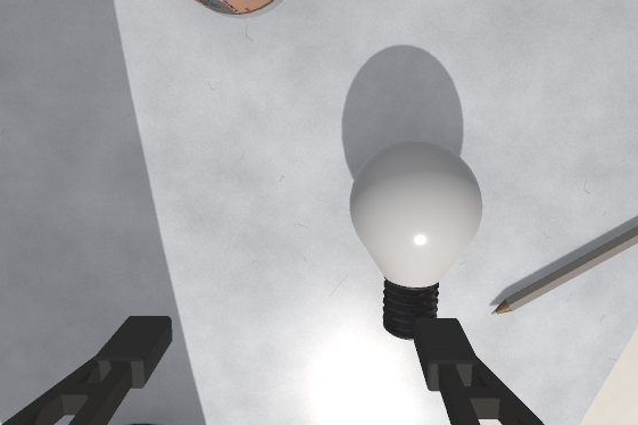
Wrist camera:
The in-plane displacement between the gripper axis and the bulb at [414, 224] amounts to 4.1 centimetres right and 0.3 centimetres up.
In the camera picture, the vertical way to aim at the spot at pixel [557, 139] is up.
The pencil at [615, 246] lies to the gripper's right.
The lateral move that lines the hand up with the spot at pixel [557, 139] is 12.4 centimetres right.
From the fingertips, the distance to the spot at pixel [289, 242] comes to 13.3 centimetres.
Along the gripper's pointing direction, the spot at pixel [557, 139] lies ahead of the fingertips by 13.2 centimetres.
